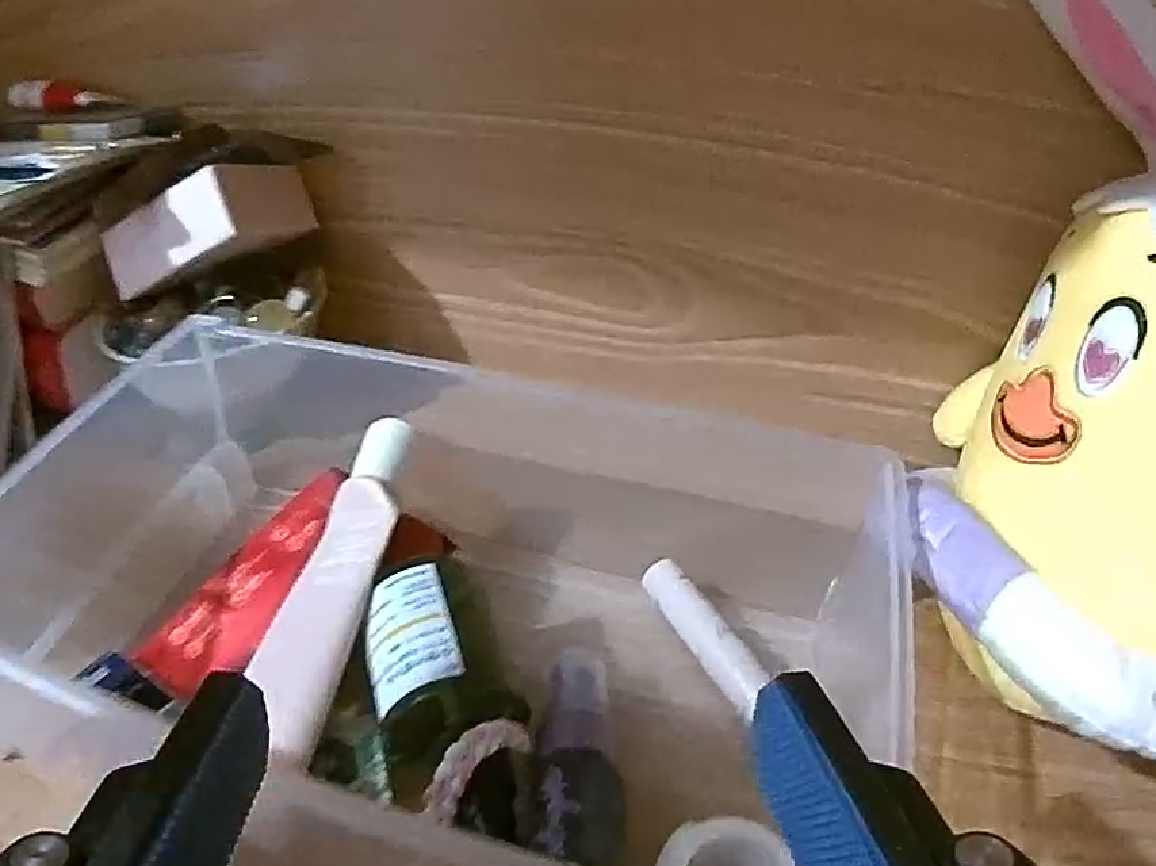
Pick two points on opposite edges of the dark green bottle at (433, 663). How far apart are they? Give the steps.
Physical span: about 3.6 cm
Opposite edges: (371, 689), (494, 639)
Span in the image = sqrt((494 - 371)^2 + (689 - 639)^2) = 133 px
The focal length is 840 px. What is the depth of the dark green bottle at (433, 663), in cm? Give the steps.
Depth = focal length * physical span / span in the image = 840 * 3.6 / 133 = 22.7 cm
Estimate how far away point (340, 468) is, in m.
0.32
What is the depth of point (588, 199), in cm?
33.8
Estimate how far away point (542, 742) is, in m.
0.22
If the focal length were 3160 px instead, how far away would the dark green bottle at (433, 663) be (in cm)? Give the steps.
Depth = focal length * physical span / span in the image = 3160 * 3.6 / 133 = 85.5 cm
